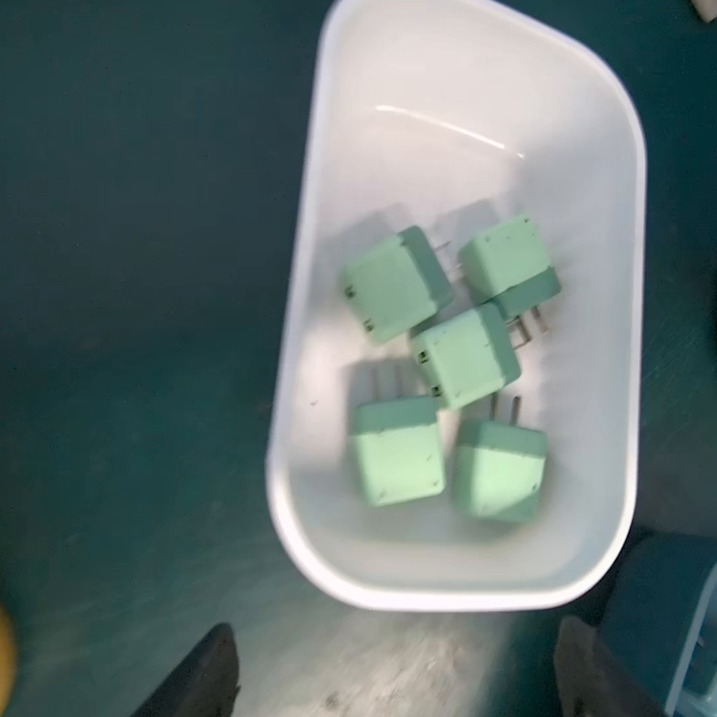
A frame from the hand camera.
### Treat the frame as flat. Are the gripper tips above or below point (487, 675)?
In the frame, the gripper tips are above point (487, 675).

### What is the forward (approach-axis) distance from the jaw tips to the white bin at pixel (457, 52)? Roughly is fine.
0.19 metres or so.

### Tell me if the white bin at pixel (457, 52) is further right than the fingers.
Yes

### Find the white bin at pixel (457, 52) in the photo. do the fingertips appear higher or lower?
In the photo, the fingertips appear lower than the white bin at pixel (457, 52).

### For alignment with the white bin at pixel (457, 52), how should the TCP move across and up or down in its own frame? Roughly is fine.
Move 0.03 metres right and 0.12 metres up.

